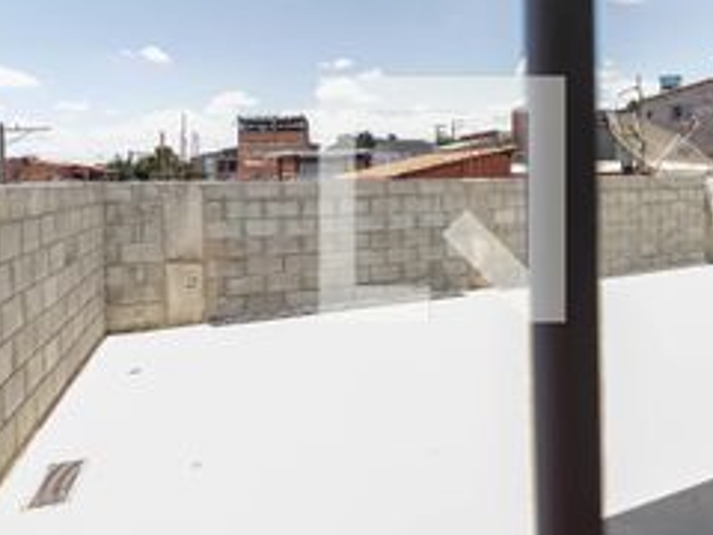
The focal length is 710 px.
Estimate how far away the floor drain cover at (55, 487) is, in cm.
254.3
